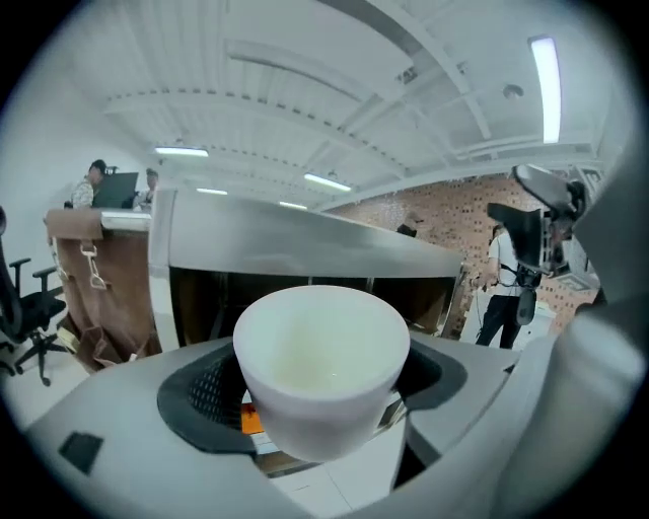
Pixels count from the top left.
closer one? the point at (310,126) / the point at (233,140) the point at (310,126)
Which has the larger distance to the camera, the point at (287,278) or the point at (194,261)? the point at (287,278)
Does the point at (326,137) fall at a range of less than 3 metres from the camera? yes
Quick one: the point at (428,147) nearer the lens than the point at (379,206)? yes
